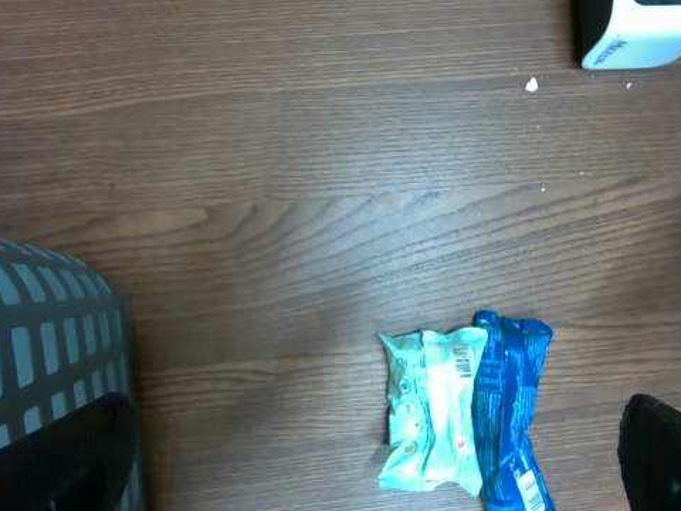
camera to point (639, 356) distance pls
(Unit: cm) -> 38.1cm
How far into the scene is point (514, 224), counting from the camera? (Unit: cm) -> 38.0cm
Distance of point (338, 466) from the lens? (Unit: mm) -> 372mm
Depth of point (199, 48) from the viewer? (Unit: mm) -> 375mm
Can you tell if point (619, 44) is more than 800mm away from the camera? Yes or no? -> No
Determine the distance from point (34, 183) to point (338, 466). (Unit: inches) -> 12.8in
